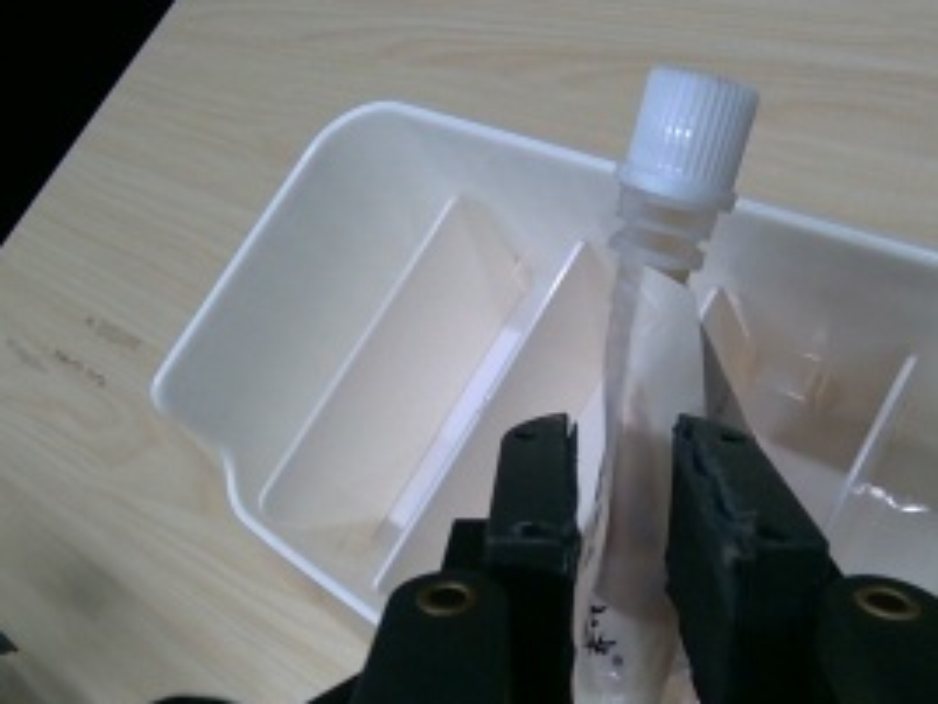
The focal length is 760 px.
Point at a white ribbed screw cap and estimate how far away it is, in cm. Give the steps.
Location: (698, 110)
Edges: (672, 197), (711, 73)
Size in the image = √((711 − 672)² + (197 − 73)²) = 130 px
Real size ≈ 1.5 cm
Depth = focal length × real size ÷ size in the image = 760 × 1.5 ÷ 130 = 8.8 cm
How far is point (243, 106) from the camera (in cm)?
43.3
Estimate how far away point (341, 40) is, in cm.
42.1
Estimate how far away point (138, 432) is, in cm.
36.9
